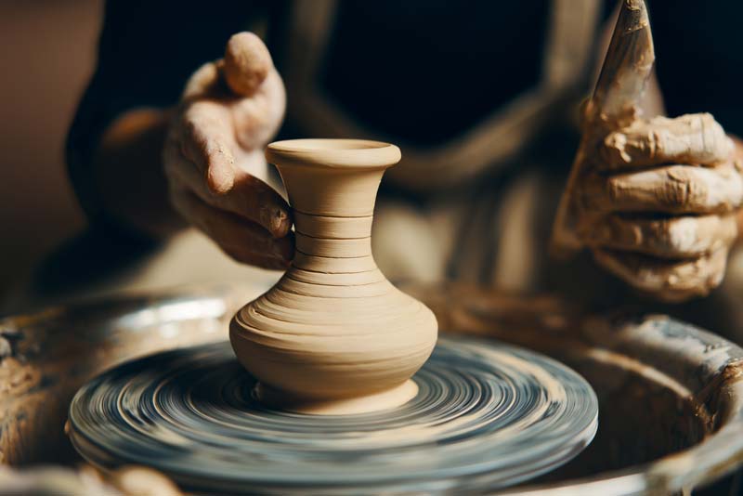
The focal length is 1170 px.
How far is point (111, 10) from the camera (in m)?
0.85
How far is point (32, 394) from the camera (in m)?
0.64
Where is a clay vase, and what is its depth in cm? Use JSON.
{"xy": [333, 293], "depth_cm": 56.8}
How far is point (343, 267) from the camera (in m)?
0.58
